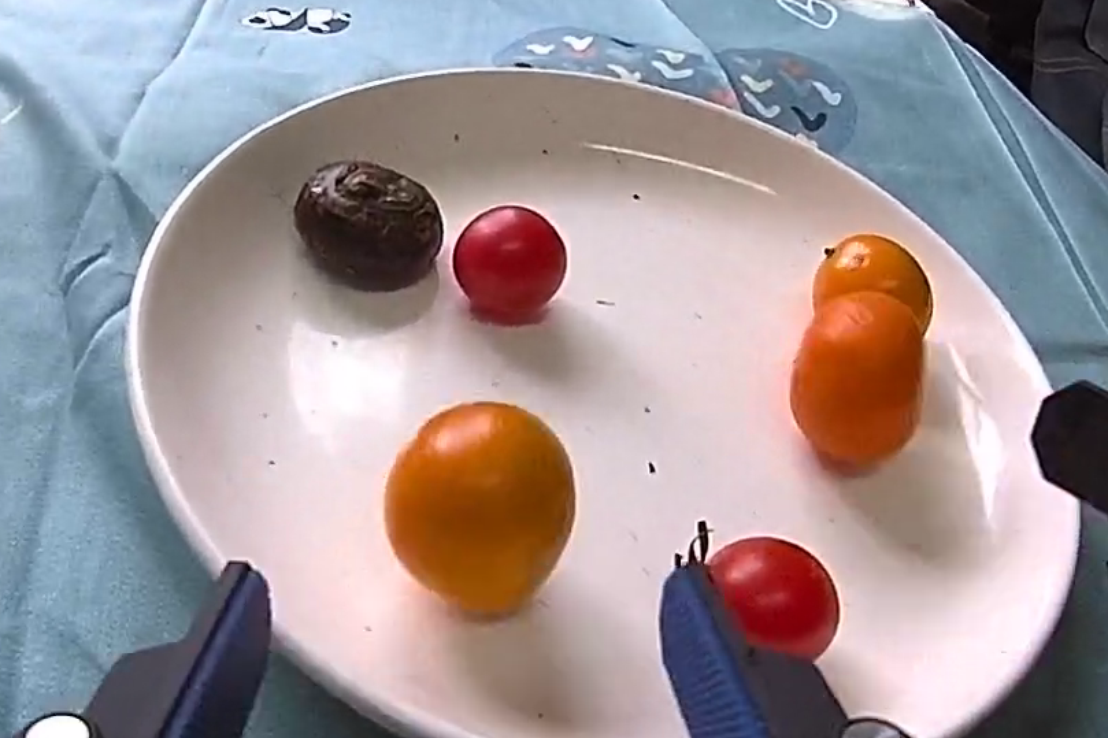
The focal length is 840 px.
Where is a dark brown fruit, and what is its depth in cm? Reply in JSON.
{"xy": [366, 223], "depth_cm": 23.0}
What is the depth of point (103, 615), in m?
0.16
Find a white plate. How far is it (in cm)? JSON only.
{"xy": [282, 390], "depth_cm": 20.8}
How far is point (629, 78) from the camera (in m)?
0.33
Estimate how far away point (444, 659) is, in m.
0.16
